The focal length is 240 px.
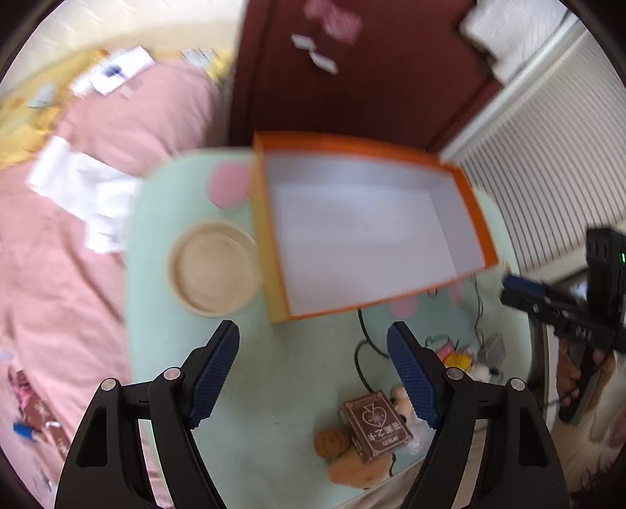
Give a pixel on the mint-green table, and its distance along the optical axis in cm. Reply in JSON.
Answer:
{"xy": [282, 376], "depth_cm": 17.5}

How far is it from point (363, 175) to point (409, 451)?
0.301m

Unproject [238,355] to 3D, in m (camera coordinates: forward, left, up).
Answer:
(0.170, 0.056, -0.072)

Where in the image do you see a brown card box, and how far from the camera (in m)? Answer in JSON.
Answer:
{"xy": [376, 429], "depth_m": 0.156}

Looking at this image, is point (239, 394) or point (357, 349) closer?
point (239, 394)

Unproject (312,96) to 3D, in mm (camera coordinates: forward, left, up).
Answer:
(588, -2, 490)

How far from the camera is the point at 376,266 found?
232 millimetres

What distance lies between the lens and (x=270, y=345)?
0.180 meters

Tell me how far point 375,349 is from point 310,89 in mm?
683

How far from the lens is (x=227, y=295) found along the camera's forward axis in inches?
7.38

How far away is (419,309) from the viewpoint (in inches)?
9.28

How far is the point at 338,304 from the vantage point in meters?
0.206

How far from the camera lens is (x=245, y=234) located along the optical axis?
20.3 centimetres

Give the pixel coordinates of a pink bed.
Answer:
[71,235]

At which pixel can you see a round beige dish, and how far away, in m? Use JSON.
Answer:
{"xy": [213, 268], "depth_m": 0.192}

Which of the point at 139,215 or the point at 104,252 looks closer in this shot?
the point at 139,215

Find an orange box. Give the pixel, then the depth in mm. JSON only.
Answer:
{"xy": [372, 235], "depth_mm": 242}

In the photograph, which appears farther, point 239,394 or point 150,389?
point 239,394

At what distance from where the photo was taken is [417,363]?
0.077m

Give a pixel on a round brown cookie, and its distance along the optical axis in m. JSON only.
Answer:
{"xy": [331, 443], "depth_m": 0.151}

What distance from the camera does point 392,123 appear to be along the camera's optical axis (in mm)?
685

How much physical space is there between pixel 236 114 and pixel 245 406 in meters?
0.749

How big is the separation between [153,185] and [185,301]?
0.119 m
